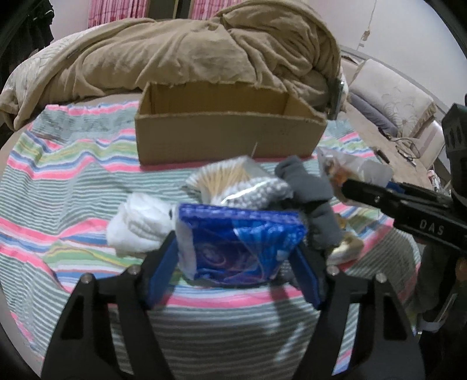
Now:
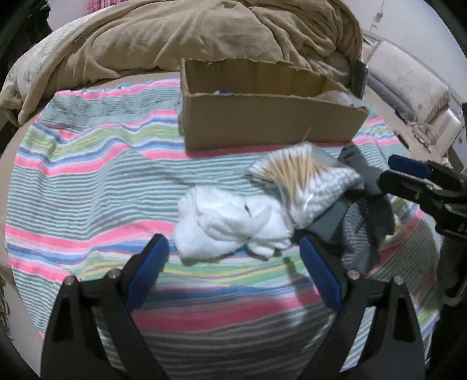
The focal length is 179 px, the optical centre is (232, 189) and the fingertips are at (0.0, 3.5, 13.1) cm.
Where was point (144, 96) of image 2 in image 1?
[118, 116]
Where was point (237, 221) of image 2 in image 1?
[155, 221]
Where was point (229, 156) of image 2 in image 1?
[176, 170]
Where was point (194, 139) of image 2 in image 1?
[146, 155]
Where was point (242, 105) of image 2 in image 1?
[186, 124]
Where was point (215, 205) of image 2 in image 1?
[142, 208]
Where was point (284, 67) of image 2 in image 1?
[244, 86]
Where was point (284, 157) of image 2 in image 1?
[215, 170]
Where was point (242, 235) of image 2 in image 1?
[162, 235]
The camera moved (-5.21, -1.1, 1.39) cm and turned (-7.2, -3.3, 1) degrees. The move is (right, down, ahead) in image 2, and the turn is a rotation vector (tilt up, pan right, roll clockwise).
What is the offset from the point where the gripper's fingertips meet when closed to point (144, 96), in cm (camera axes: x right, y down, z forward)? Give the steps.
In image 1: (118, 116)
Lens distortion: too large to triangulate
Depth ~ 23.6 cm
Right of the camera ~ -14.1 cm
Down from the camera ~ -14.8 cm
Offset = (right, down, depth) - fingertips = (-14.1, -14.8, 23.6) - (0.0, 3.5, 13.1) = (-14.1, -18.3, 10.5) cm
Between the fingers? no
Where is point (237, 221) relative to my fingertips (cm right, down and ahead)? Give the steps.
In image 1: (155, 221)
Lens distortion: small
Corrected for the turn = (155, 221) rotated by (7.2, 3.3, -1) degrees = (168, 199)
Parallax in x = 168 - 237 = -69 px
Pixels from centre = 168 - 232 = -64 px
Depth = (focal length * move right - pixels from centre * move ahead) / parallax = (179 * (-5.21) - (-64) * 1.39) / (-69) = (-932.59 - (-88.96)) / (-69) = -843.63 / (-69) = 12.2 cm
Right of the camera = (x - centre x) * depth / focal length = (237 - 232) * 12.2 / 179 = 0.3 cm
Down from the camera = (y - centre y) * depth / focal length = (221 - 189) * 12.2 / 179 = 2.2 cm
Offset = (right, down, depth) - fingertips = (0.3, 2.2, 12.2) - (0.0, 3.5, 13.1) = (0.3, -1.3, -0.9) cm
Between the fingers? maybe
